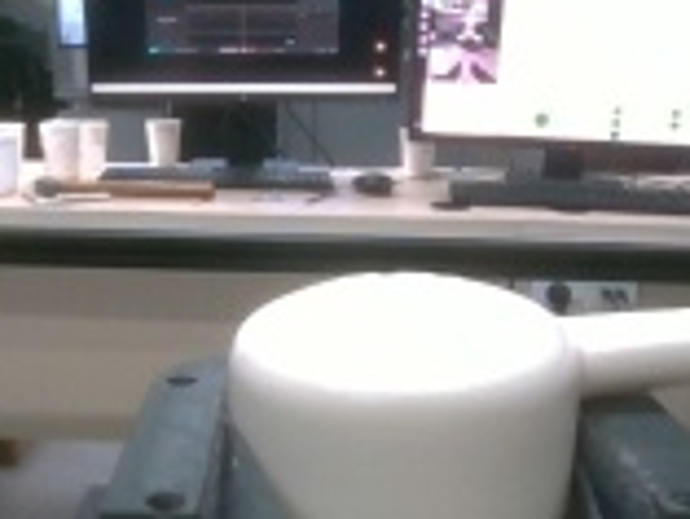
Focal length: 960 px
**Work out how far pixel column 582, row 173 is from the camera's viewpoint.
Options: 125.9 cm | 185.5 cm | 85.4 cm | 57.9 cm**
185.5 cm

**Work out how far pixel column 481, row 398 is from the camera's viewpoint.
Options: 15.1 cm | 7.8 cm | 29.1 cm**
7.8 cm

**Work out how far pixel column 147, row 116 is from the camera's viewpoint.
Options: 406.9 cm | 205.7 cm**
205.7 cm

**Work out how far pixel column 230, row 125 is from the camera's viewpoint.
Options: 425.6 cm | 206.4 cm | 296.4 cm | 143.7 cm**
206.4 cm

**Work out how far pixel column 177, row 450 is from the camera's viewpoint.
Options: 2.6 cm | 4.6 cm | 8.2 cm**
8.2 cm

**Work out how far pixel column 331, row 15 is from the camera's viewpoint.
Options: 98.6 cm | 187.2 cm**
187.2 cm

